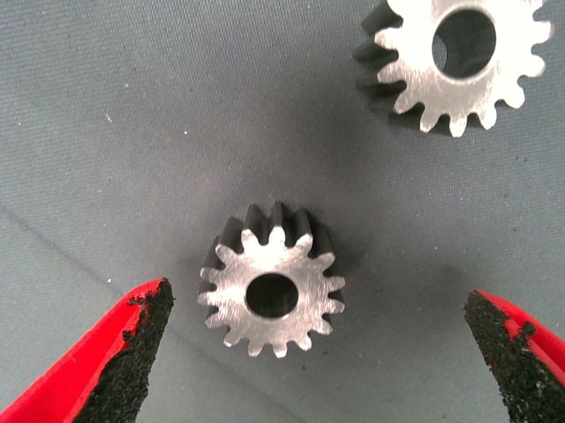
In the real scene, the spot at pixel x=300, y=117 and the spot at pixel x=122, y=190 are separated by 6.1 cm, point to point.
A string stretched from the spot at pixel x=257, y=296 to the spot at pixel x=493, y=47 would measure 9.0 cm.
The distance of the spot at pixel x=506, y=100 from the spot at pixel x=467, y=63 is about 1.4 cm.
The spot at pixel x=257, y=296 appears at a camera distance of 10.5 cm.
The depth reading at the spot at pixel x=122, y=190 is 11.0 cm.
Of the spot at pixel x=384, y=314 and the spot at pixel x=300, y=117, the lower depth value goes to the spot at pixel x=300, y=117.
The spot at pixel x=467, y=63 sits 8.7 cm from the camera.
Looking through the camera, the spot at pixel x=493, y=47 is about 7.8 cm away.
